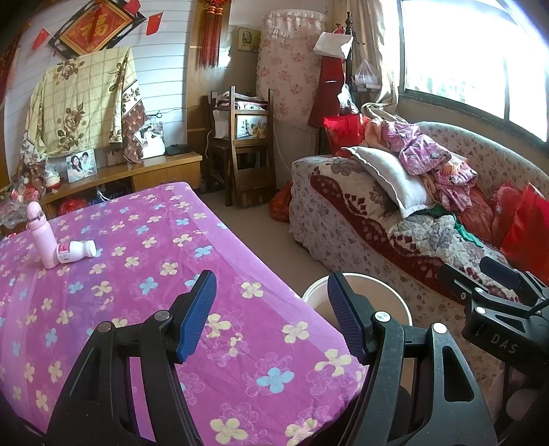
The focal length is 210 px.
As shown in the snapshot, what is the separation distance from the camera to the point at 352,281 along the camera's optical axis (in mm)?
504

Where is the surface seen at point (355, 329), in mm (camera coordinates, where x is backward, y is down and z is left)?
(-72, 42, -34)

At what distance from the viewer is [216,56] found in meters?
1.354

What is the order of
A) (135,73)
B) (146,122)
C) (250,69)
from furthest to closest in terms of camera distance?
(250,69), (146,122), (135,73)

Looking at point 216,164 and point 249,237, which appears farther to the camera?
point 216,164

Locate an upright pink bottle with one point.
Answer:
(41, 235)

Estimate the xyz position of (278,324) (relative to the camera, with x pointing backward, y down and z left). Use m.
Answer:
(-0.286, 0.146, -0.010)

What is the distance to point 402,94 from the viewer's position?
47.40 inches

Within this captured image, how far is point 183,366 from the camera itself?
0.683 feet

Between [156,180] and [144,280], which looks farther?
[156,180]

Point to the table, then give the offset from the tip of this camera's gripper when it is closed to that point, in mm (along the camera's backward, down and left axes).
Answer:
(137,291), offset (-177, 85, 238)

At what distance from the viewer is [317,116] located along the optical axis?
1497 mm

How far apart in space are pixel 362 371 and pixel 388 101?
5.565 feet

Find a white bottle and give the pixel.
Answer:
[77, 252]

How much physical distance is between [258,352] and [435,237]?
67.1 centimetres

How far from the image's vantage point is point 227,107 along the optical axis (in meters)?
1.308

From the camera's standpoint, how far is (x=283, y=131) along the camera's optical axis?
5.280ft

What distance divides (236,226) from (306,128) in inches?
39.37

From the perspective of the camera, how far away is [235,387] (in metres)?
0.195

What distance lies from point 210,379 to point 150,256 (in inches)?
11.57
